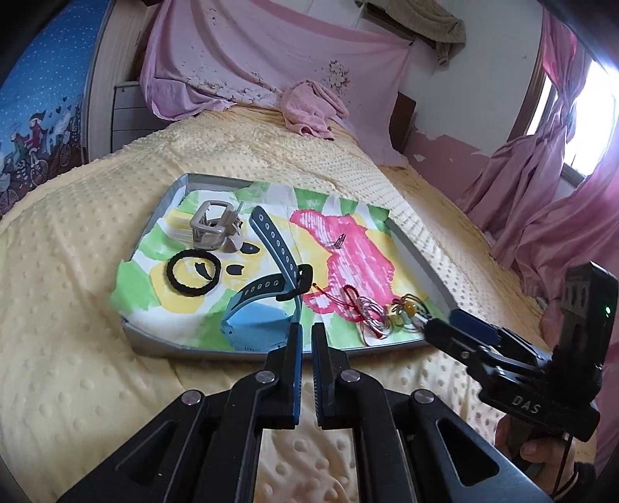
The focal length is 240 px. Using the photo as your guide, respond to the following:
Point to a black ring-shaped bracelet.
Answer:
[194,273]

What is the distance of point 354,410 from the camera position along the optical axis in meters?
0.064

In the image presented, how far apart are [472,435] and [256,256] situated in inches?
9.43

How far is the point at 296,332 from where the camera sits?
109 millimetres

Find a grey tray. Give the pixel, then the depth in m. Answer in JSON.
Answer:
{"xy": [420, 257], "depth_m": 0.340}

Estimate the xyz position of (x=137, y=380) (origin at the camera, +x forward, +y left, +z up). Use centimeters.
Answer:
(11.4, 11.0, -7.3)

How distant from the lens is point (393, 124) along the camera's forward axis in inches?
55.54

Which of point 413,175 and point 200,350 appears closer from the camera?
point 200,350

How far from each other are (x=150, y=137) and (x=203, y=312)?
56.7cm

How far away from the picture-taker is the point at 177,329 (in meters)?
0.154

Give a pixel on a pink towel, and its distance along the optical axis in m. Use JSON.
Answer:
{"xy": [310, 110], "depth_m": 0.930}

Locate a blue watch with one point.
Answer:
(267, 306)

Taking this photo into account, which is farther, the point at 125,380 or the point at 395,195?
the point at 395,195

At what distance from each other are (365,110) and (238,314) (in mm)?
1647

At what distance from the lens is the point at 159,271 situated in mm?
178

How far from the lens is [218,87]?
85.2 centimetres

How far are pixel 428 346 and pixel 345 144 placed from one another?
3.090 feet

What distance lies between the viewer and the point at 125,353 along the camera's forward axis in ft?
0.401

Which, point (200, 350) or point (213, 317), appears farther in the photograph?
point (213, 317)

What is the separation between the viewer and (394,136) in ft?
4.822

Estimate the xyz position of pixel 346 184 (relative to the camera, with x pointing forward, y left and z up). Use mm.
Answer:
(551, -99, 207)

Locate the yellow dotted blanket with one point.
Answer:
(77, 329)
